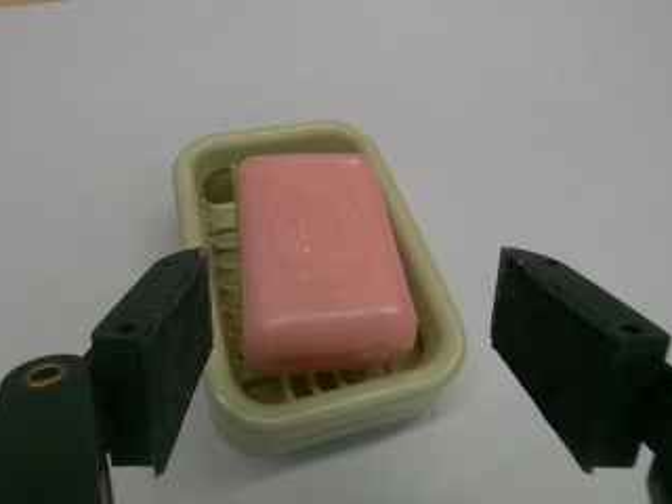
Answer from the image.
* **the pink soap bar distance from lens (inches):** 5.8
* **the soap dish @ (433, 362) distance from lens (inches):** 5.7
